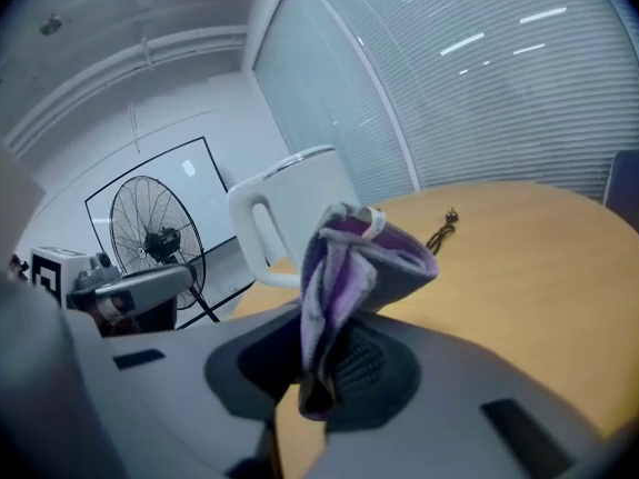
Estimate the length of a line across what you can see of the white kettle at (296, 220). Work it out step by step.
Real size: about 17.6 cm
Edge pixels: (241, 248), (354, 192)
Size in pixels = sqrt((354 - 241)^2 + (248 - 192)^2) = 126 px
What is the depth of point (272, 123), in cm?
158.8
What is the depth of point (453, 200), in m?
0.499
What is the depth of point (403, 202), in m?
0.702
